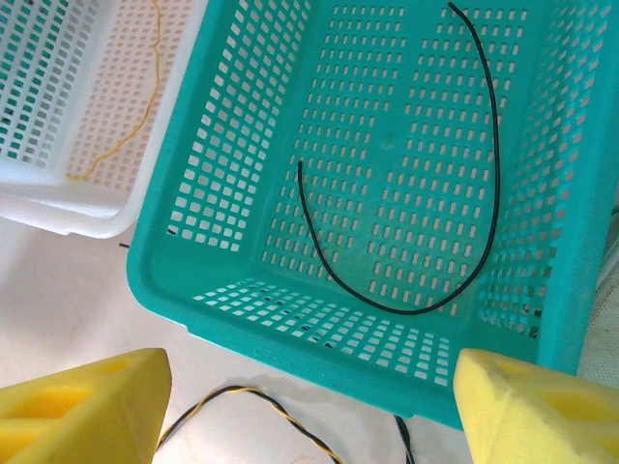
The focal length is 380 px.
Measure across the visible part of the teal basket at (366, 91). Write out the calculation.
Real size ≈ 26.1 cm
Edges: (165, 135), (605, 229)
Size in the image = √((605 - 165)² + (229 - 135)²) = 450 px
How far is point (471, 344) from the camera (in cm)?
25.8
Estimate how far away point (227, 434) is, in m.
0.323
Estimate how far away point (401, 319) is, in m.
0.288
